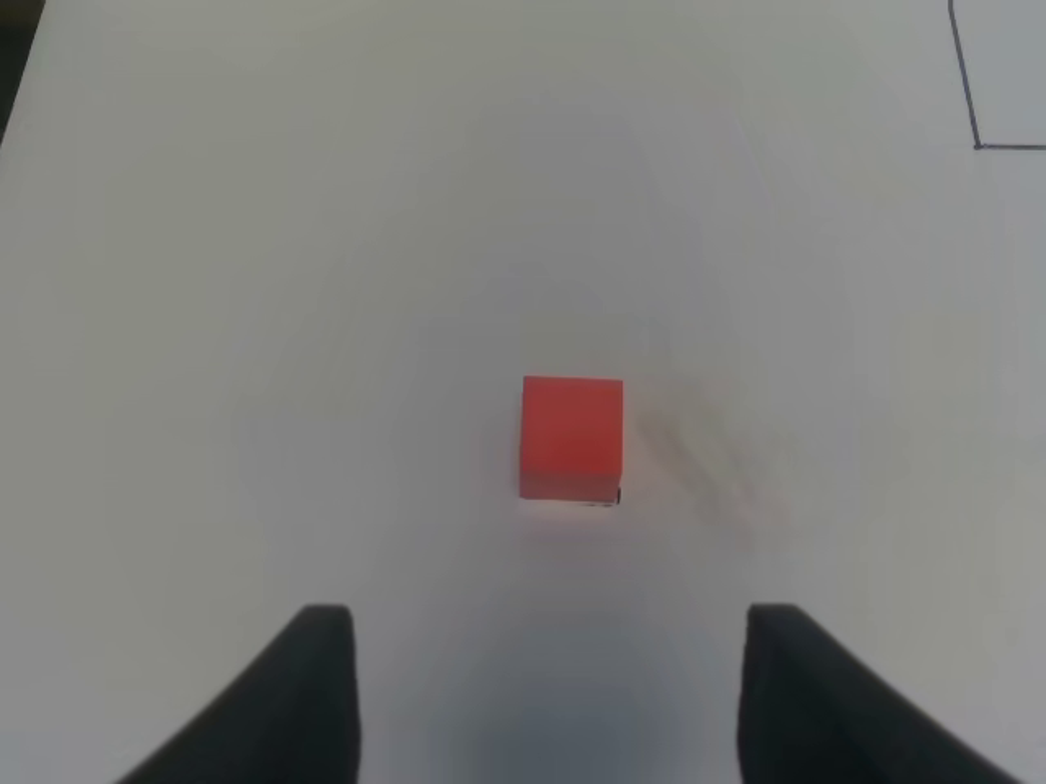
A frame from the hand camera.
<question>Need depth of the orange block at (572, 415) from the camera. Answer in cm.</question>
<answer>38.3 centimeters</answer>
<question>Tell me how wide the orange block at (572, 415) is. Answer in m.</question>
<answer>0.038 meters</answer>
